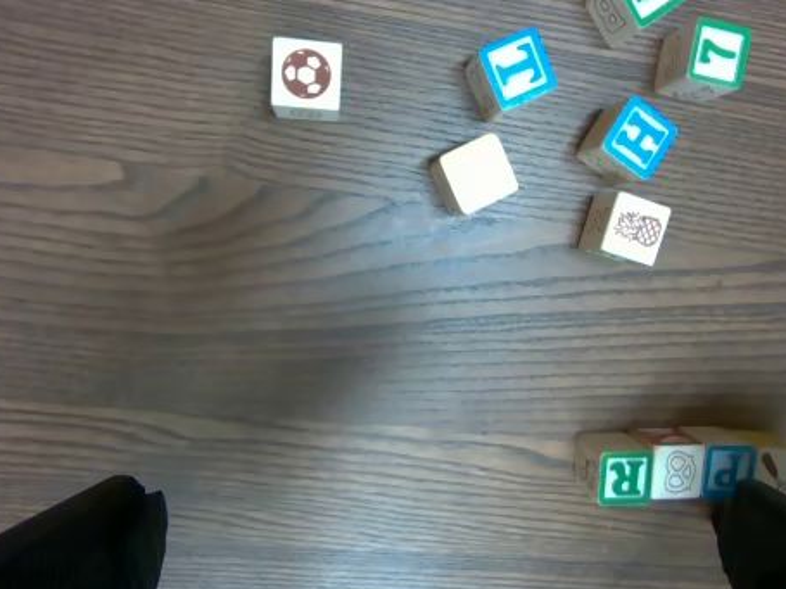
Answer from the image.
Split the photo with one vertical cut so the plain pale cube @ (474, 173) and the pineapple cube @ (626, 225) land in different parts: is the pineapple cube @ (626, 225) in the left or right part?
Answer:
Right
If the screen darkens row by row starting at the top, which of the soccer-ball cube @ (306, 76) or the pineapple cube @ (626, 225) goes dark first?
Answer:
The soccer-ball cube
Suppose a pointer is wrongly resting on the soccer-ball cube @ (306, 76) instead of the plain pale cube @ (474, 173). To fix it, should it slide right or left in the picture?
Answer:
Right
Would the pineapple cube @ (626, 225) be right of centre in a horizontally flipped copy of this image?
Answer:
No
If the photo were read like a map with north at the top, which of the plain pale cube @ (474, 173) or the soccer-ball cube @ (306, 76) would be further south?
Answer:
The plain pale cube
